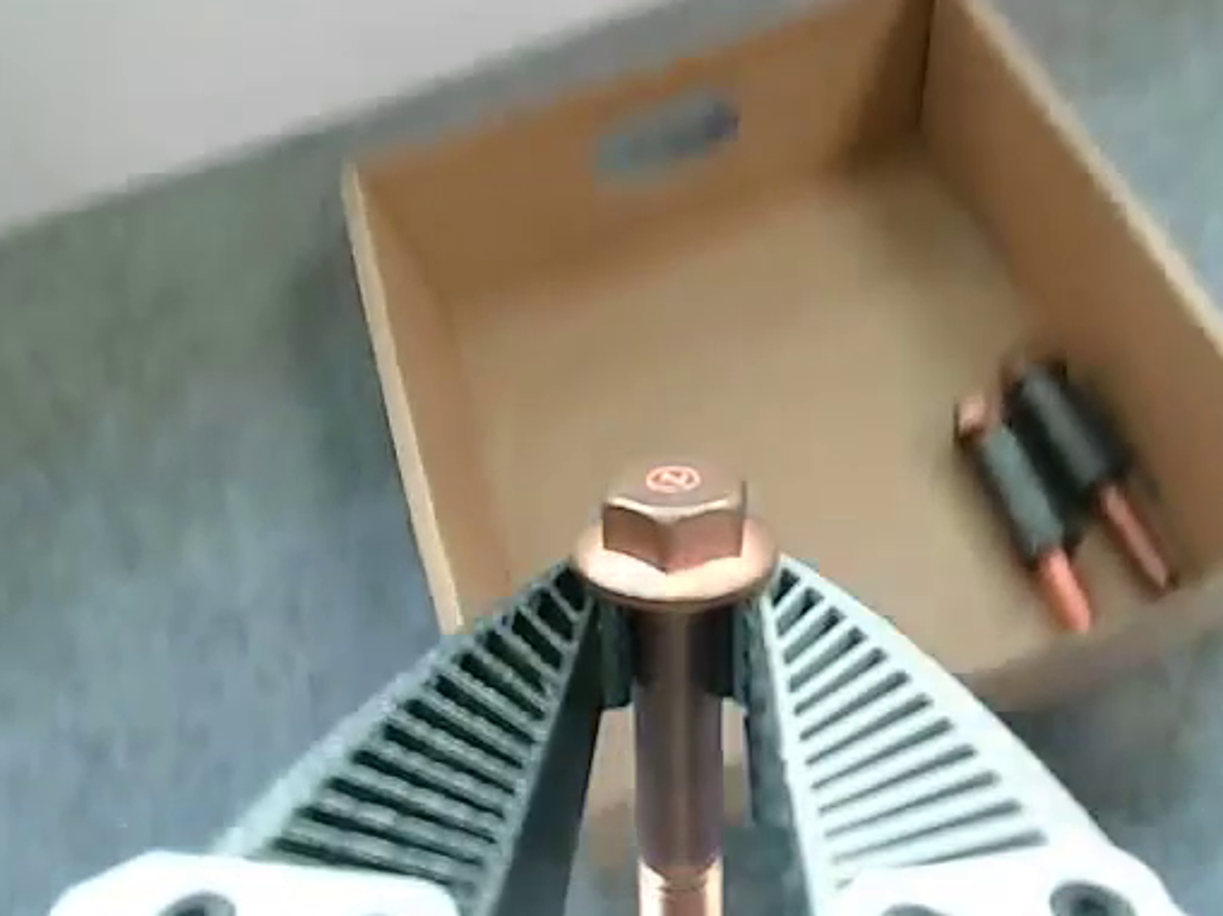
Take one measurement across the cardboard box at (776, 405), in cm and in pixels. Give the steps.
Real size ~ 18.6 cm
Edge pixels: (417, 529), (1185, 265)
Size in pixels = sqrt((1185 - 417)**2 + (529 - 265)**2) = 812 px
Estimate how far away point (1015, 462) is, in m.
0.28
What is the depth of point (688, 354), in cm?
33.8
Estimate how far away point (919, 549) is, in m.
0.29
